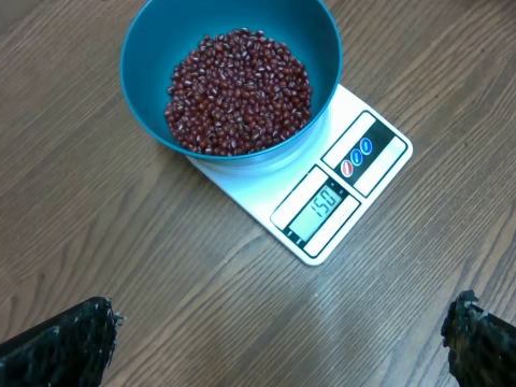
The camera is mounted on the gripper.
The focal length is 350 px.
Query: Estimate the vertical offset, in the gripper frame, from the end-effector axis to the bowl at column 145, row 58. Answer in inches. Use a full sentence.
Result: From the hand camera's perspective, the bowl at column 145, row 58 is offset from the gripper centerline by 1.9 inches up.
Query: Depth to the bowl at column 145, row 58, please. Answer in inches. Use a full sentence.
Result: The range from the camera to the bowl at column 145, row 58 is 11.2 inches.
Query: what sideways move puts the gripper in line with the scale at column 375, row 129 (inches)? Use a full sentence.
Result: I need to move sideways to line up with the scale at column 375, row 129, and the move is 3.4 inches right.
Query: Tell me if the tool tip is pointed at the beans at column 239, row 90 with no more than 0.8 inches of miss. (Y/N)
Result: N
Query: Where is the bowl at column 145, row 58 left-right relative to the gripper fingers, and how far (inches)? Use a full sentence.
Result: Centering the tool tip on the bowl at column 145, row 58 calls for a sideways translation of 4.5 inches left.
Query: how far till the fingertips are even with the scale at column 375, row 129
Answer in inches. Use a full sentence.
Result: The axial distance from the jaws to the scale at column 375, row 129 is 9.9 inches.
Query: What forward advance puts the fingertips level with the beans at column 239, row 90 (inches)? Use a full sentence.
Result: Counting only the direction the gripper points, the beans at column 239, row 90 are ahead of the jaw tips by 9.6 inches.
